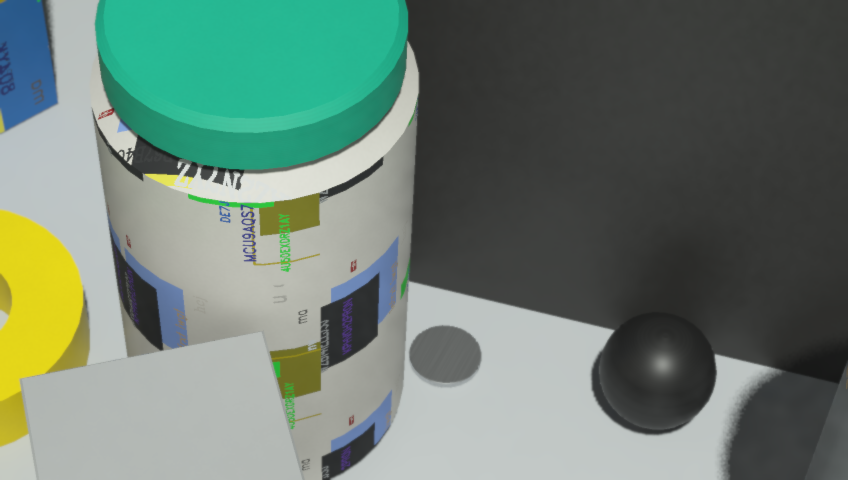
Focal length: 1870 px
[INFO] d(the jar located at (266, 194), the coin located at (445, 356)): 5.1 in
[INFO] the ball located at (657, 370) z-depth: 18.5 in
[INFO] the surface at (616, 67) camera depth: 17.2 in
[INFO] larger camera distance the coin located at (445, 356) or the jar located at (266, 194): the coin
[INFO] distance from camera to the surface at (460, 427): 19.3 in
[INFO] nearest pick (the surface at (259, 196), the surface at (431, 352)): the surface at (259, 196)
[INFO] camera-to-surface at (467, 54) distance: 17.6 in
[INFO] the surface at (9, 385) observed depth: 18.5 in
